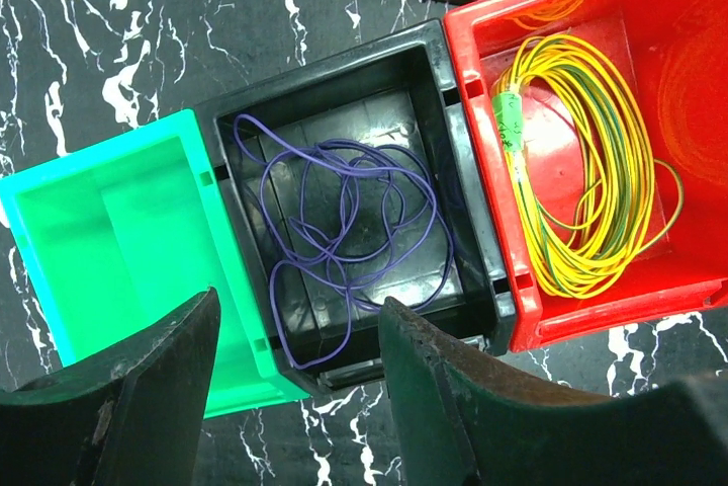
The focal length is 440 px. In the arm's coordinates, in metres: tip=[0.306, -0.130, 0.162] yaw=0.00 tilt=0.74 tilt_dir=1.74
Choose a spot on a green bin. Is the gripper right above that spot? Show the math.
Green bin: at (121, 228)
Where the gripper would land: (329, 244)
Gap right in the image ~ -0.148 m
Gap up in the image ~ 0.006 m
Image right, in the arm's axes = (cos(yaw), sin(yaw)) = (cos(0.00), sin(0.00)) = (1.000, 0.000)
Image up, in the arm's axes = (-sin(yaw), cos(yaw)) = (0.000, 1.000)
Move = gap right * image right + gap up * image up = -0.148 * (1.000, 0.000) + 0.006 * (0.000, 1.000) = (-0.148, 0.006) m
Goal = tip + move = (0.306, -0.130) + (-0.148, 0.006) = (0.158, -0.124) m
Length of the move = sqrt((-0.148)**2 + 0.006**2) = 0.148 m
Lined up (within 0.02 m)? 0.148 >= 0.02, so no
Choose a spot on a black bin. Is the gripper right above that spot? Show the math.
Black bin: at (305, 98)
Where the gripper would land: (329, 244)
Gap right in the image ~ -0.010 m
Gap up in the image ~ 0.082 m
Image right, in the arm's axes = (cos(yaw), sin(yaw)) = (cos(0.00), sin(0.00)) = (1.000, 0.000)
Image up, in the arm's axes = (-sin(yaw), cos(yaw)) = (0.000, 1.000)
Move = gap right * image right + gap up * image up = -0.010 * (1.000, 0.000) + 0.082 * (0.000, 1.000) = (-0.010, 0.082) m
Goal = tip + move = (0.306, -0.130) + (-0.010, 0.082) = (0.296, -0.048) m
Length of the move = sqrt((-0.010)**2 + 0.082**2) = 0.083 m
Lined up (within 0.02 m)? 0.083 >= 0.02, so no
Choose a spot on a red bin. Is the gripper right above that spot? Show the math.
Red bin: at (668, 39)
Where the gripper would land: (329, 244)
Gap right in the image ~ 0.166 m
Gap up in the image ~ 0.109 m
Image right, in the arm's axes = (cos(yaw), sin(yaw)) = (cos(0.00), sin(0.00)) = (1.000, 0.000)
Image up, in the arm's axes = (-sin(yaw), cos(yaw)) = (0.000, 1.000)
Move = gap right * image right + gap up * image up = 0.166 * (1.000, 0.000) + 0.109 * (0.000, 1.000) = (0.166, 0.109) m
Goal = tip + move = (0.306, -0.130) + (0.166, 0.109) = (0.472, -0.021) m
Length of the move = sqrt(0.166**2 + 0.109**2) = 0.199 m
Lined up (within 0.02 m)? 0.199 >= 0.02, so no
